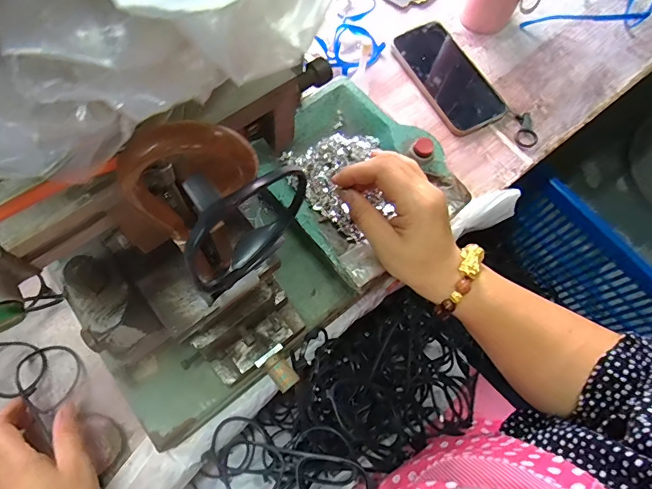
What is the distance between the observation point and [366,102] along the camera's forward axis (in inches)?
17.33

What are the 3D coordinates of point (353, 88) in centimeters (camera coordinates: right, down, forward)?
(2.7, -16.4, 44.5)

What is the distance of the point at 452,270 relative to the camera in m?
0.350

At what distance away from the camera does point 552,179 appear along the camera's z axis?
887 millimetres

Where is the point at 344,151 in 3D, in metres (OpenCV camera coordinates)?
(0.017, -0.093, 0.424)

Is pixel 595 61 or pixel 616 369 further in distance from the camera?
pixel 595 61

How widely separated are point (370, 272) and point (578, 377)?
0.581 feet

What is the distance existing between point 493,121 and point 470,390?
1.086ft

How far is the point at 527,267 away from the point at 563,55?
2.086 feet

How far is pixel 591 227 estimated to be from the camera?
88.2cm

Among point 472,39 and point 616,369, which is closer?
point 616,369

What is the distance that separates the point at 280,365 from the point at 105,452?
0.194 m

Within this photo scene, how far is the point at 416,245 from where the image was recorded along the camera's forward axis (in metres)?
0.332

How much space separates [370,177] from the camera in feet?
1.087

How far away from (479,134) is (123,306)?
0.448 m

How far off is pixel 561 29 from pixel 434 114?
0.231m

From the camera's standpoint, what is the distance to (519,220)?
102.7cm

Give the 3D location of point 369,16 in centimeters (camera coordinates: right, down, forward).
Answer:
(5.5, -29.9, 55.5)

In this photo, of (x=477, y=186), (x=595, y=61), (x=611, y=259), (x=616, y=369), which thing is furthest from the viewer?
(x=611, y=259)

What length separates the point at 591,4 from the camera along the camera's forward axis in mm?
616

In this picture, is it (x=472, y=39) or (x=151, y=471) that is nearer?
(x=151, y=471)

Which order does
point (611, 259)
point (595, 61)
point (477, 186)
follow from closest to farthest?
point (477, 186), point (595, 61), point (611, 259)

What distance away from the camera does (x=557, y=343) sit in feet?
1.133
